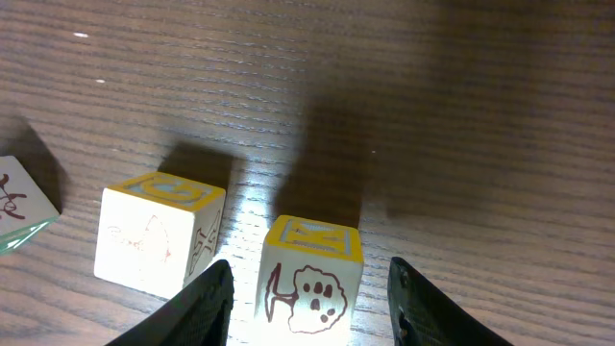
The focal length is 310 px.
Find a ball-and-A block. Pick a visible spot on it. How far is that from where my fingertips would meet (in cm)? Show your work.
Where the fingertips would meet: pixel (303, 286), depth ≈ 9.5 cm
Ball-and-A block: pixel (310, 272), depth ≈ 8.9 cm
Forward = object depth - fingertip depth = 8.9 - 9.5 = -0.6 cm
Right of the fingertips ≈ 0.2 cm
Down from the fingertips ≈ -0.6 cm
Total distance = √(forward² + right² + down²) = √((-0.6)² + 0.2² + (-0.6)²) = 0.9 cm
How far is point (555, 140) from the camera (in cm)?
10.6
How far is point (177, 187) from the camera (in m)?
0.110
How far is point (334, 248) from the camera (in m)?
0.095
